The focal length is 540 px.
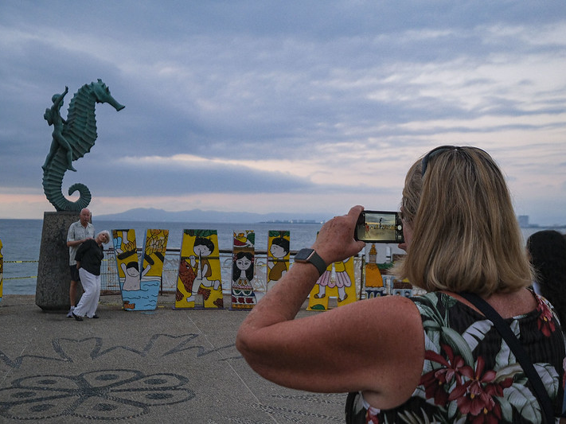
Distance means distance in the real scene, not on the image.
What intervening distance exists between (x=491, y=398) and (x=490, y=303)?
238 mm

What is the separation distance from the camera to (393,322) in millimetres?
1260

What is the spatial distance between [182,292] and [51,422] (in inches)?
249

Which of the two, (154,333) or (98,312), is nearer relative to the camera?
(154,333)

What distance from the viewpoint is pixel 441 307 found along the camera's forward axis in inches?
52.1

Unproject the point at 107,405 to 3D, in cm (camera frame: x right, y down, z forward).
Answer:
(-180, 197, 544)

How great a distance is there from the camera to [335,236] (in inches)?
63.8

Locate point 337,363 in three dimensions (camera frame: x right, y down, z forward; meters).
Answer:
(0.13, 0.37, 1.30)

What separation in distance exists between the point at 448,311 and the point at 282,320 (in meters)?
0.42

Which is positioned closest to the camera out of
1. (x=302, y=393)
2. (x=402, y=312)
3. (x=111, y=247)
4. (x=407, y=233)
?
(x=402, y=312)

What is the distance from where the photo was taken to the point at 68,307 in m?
10.4

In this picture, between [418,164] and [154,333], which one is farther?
[154,333]

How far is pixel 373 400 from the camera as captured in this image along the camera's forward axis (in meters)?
1.32

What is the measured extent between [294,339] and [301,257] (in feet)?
0.95

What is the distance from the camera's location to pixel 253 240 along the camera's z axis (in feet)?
39.8

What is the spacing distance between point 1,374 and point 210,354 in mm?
2646

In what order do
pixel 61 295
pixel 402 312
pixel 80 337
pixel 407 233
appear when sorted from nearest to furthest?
pixel 402 312 → pixel 407 233 → pixel 80 337 → pixel 61 295

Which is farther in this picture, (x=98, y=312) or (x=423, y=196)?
(x=98, y=312)

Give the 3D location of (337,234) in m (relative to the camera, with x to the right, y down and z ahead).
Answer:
(0.16, 0.07, 1.63)

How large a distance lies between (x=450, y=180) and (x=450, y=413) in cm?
60

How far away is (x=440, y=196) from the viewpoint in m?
1.45

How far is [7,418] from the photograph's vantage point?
5.04 meters

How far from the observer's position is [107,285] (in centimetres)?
1361
